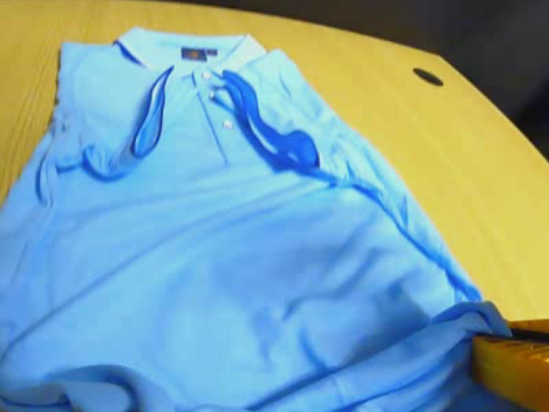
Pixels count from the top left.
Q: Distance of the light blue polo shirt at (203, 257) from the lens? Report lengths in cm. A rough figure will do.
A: 26 cm
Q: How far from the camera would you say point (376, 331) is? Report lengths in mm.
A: 252 mm
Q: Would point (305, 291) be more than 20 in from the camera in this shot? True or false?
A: False
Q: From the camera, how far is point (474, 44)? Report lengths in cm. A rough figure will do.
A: 75 cm
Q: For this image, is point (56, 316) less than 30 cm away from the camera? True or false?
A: True
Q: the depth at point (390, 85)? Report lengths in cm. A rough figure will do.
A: 57 cm
